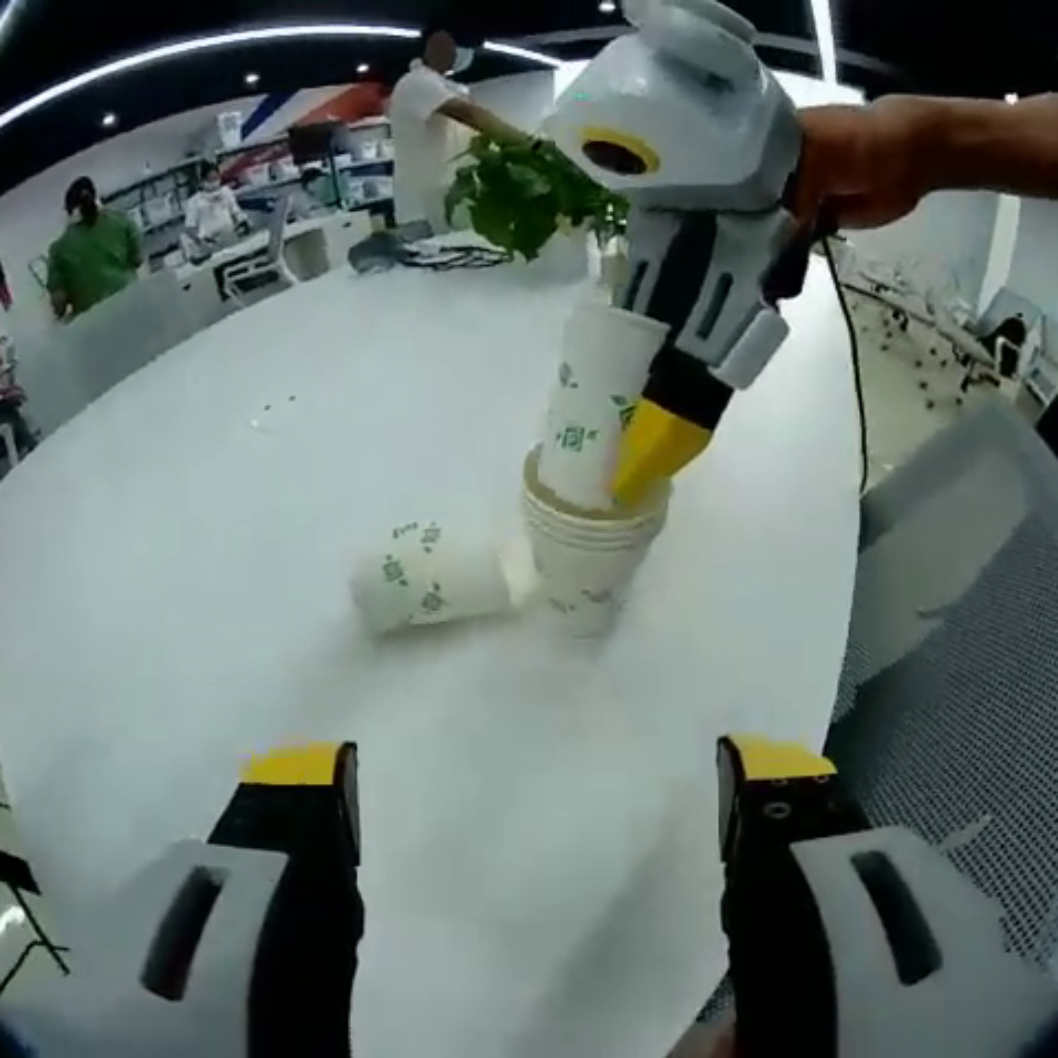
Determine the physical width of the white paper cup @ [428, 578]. 2.2 inches
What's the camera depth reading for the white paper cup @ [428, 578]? 9.5 inches
